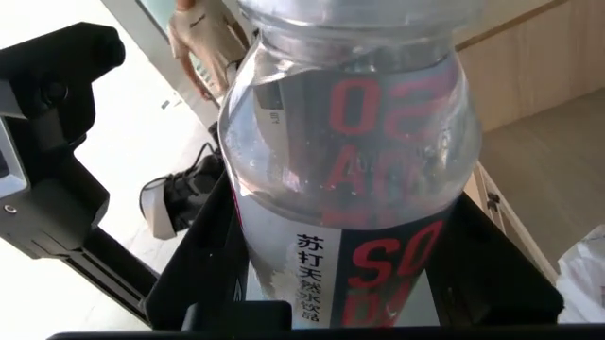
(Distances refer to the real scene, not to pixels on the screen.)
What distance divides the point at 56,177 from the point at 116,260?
10.3 centimetres

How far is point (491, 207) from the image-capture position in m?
0.63

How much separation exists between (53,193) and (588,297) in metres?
0.57

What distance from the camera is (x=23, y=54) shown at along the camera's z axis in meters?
0.15

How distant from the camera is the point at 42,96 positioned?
154 millimetres

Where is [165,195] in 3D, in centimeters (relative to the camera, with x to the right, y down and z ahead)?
(-25.4, 4.9, 56.7)

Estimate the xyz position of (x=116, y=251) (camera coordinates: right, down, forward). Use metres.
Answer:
(-0.171, 0.076, 0.279)

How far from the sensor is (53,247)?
0.24m

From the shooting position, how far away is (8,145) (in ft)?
0.58

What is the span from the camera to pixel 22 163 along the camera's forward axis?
0.18 m

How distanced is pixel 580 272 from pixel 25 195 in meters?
0.58

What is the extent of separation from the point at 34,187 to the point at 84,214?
0.04 metres

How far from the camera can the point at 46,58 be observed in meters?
0.16

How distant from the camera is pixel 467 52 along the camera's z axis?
2.206ft

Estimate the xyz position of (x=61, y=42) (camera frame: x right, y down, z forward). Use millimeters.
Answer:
(-135, -71, 170)

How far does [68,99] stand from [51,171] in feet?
0.20

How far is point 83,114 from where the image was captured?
19.5 cm

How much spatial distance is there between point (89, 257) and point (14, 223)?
59 mm
